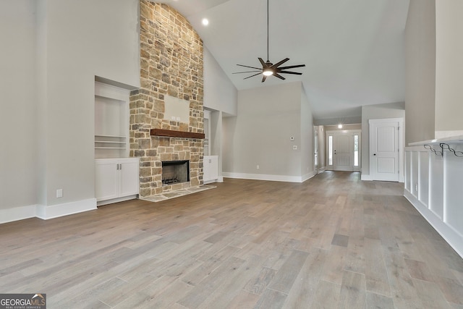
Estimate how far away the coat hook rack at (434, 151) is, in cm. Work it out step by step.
Edge pixels: (423, 146), (443, 148)
Actual size: about 26.4 cm
Size in the image = sqrt((443 - 423)^2 + (148 - 146)^2) = 20 px
Focal length: about 230 px
Distance from the camera = focal length * actual size / size in the image = 230 * 26.4 / 20 = 303.6 cm
